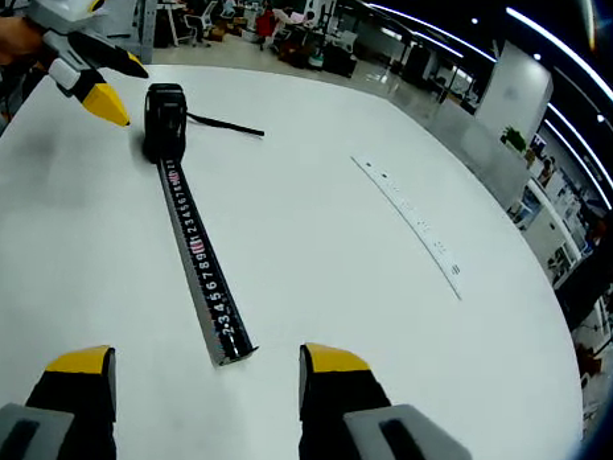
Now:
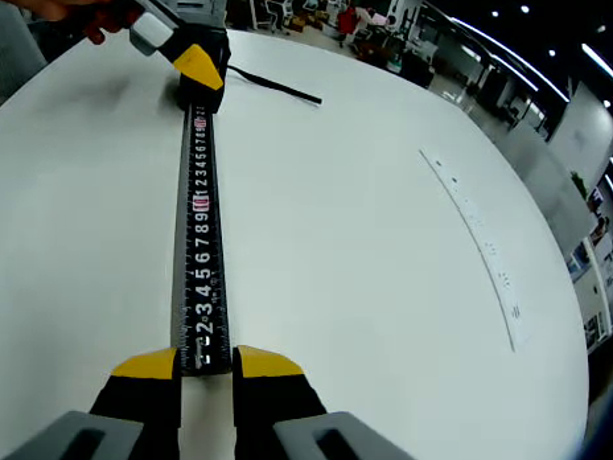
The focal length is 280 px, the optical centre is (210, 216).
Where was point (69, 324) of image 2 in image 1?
[128, 355]
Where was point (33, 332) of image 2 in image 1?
hidden
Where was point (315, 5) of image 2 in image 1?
[232, 13]
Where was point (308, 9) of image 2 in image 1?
[226, 18]
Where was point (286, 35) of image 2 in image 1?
[207, 47]
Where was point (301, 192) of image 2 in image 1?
[263, 217]
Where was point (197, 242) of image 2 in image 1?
[204, 276]
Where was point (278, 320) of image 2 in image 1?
[271, 314]
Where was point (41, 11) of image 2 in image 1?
moved
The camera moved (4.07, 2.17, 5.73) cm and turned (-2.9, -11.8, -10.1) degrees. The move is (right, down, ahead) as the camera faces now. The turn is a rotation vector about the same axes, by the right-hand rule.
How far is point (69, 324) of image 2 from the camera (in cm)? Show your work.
Match in image 1: (128, 355)
Lens distortion: too large to triangulate
Depth ≈ 13.0 cm
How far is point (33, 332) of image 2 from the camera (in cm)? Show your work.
Match in image 1: hidden, so can't triangulate
Depth ≈ 12.2 cm
